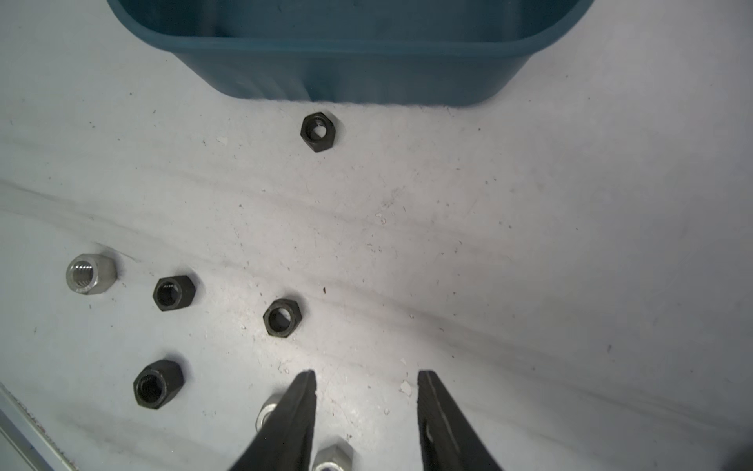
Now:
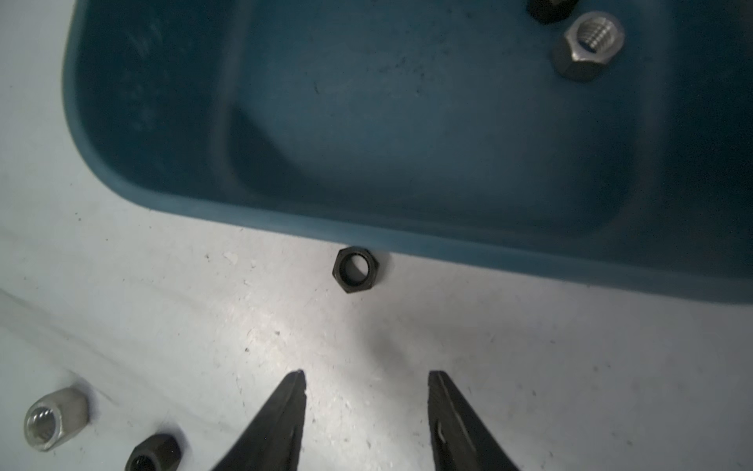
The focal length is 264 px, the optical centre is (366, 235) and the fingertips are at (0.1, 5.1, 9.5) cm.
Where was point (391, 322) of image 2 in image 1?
[347, 170]
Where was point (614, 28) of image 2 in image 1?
out of view
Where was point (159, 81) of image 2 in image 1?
out of view
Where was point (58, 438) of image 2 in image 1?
[94, 284]
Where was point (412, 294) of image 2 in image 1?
[360, 149]
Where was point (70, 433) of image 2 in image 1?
[103, 285]
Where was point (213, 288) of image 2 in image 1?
[210, 165]
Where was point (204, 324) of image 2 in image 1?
[206, 191]
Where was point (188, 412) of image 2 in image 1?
[198, 258]
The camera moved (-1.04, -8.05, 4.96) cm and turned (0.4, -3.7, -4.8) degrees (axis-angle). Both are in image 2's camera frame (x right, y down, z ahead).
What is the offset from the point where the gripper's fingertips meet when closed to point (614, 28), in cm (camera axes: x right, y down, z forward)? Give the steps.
Same point in image 1: out of view, so can't triangulate
Depth by eye ≈ 12.1 cm
Right of the camera ≈ 11.4 cm
Down from the camera ≈ -8.9 cm
Offset = (right, down, depth) − fingertips = (11.4, -8.9, 12.1) − (0.1, 5.1, 9.5) = (11.3, -14.0, 2.6) cm
Is that point where the fingertips would close? no
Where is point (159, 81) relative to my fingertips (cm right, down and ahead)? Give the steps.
Same point in image 1: out of view, so can't triangulate
Depth by eye ≈ 11.5 cm
Right of the camera ≈ -9.0 cm
Down from the camera ≈ -6.3 cm
Offset = (right, down, depth) − fingertips = (-9.0, -6.3, 11.5) − (0.1, 5.1, 9.5) = (-9.1, -11.4, 2.0) cm
Is that point where the fingertips would close? no
